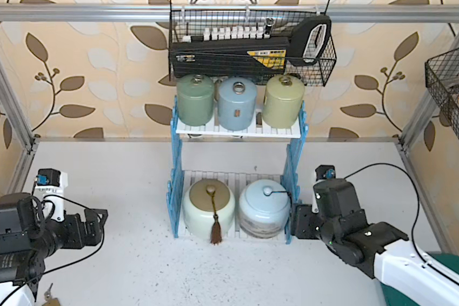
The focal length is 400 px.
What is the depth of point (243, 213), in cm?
94.6
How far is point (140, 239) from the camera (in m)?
1.012
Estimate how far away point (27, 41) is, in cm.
101.5
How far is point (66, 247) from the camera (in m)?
0.715
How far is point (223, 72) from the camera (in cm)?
87.6
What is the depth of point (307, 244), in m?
0.999
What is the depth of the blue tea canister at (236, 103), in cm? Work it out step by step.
Physical span: about 8.1 cm
Endpoints: (217, 103), (256, 103)
Span in pixels = 256 - 217 = 39 px
Distance from the camera = focal length * physical span / span in pixels = 400 * 8.1 / 39 = 83.1 cm
